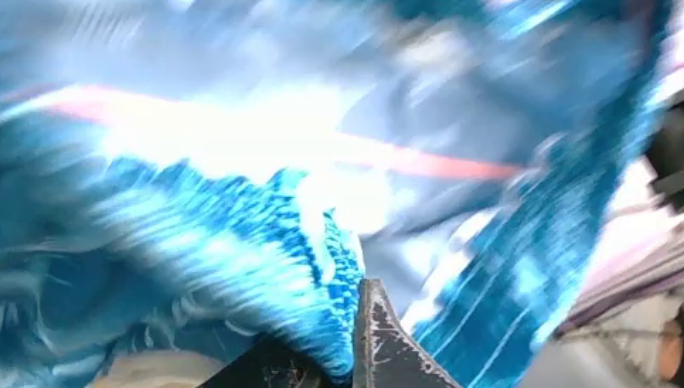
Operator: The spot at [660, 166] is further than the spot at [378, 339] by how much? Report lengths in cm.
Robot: Roughly 40.5 centimeters.
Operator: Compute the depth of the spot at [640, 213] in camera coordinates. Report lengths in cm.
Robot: Roughly 51.7 centimeters.
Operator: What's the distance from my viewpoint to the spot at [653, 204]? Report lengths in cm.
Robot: Roughly 50.6 centimeters.
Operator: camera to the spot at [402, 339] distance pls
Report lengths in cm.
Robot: Roughly 10.2 centimeters.
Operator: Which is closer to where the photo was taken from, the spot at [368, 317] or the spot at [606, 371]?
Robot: The spot at [368, 317].
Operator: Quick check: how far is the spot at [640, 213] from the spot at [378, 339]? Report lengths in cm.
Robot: Roughly 48.9 centimeters.
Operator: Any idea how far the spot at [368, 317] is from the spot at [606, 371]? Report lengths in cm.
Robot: Roughly 93.0 centimeters.
